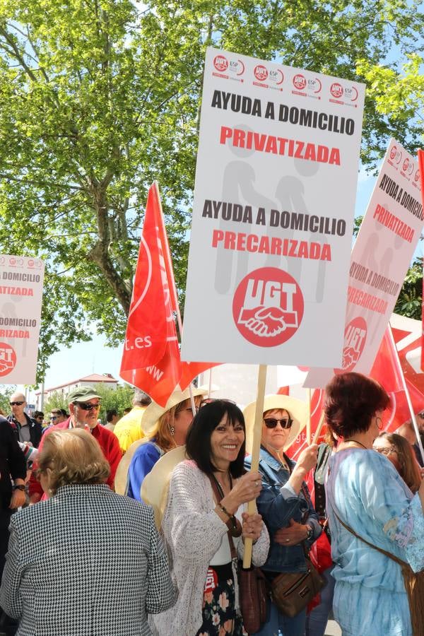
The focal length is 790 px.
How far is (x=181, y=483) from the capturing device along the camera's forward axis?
3.62m

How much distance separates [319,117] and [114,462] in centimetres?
375

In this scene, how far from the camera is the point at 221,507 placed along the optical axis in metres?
3.45

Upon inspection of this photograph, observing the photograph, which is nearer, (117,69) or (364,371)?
(364,371)

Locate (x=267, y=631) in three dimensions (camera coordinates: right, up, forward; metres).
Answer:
(0.28, -1.57, 3.98)

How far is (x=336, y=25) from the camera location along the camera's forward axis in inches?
839

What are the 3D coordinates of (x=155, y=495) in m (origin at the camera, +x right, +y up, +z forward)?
(-0.29, -0.90, 4.04)

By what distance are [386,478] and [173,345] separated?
8.03 ft

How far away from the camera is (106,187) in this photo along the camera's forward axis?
2114cm

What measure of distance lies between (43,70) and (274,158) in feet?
62.3

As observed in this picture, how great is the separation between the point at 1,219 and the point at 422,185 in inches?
707

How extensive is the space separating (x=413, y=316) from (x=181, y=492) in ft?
34.7

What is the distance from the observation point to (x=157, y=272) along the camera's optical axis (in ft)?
18.2

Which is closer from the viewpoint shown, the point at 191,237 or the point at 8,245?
the point at 191,237

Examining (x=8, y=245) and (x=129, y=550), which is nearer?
(x=129, y=550)

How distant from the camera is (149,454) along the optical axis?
4.77 meters

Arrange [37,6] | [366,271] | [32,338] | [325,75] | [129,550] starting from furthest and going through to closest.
[37,6] → [32,338] → [366,271] → [325,75] → [129,550]

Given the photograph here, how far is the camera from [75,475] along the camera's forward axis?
9.84ft

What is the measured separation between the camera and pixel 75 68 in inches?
798

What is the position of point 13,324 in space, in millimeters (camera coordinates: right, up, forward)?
(-2153, -73, 8602)

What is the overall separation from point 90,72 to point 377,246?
56.3ft

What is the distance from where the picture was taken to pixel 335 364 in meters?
3.68

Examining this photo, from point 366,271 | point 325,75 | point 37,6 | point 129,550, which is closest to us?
point 129,550
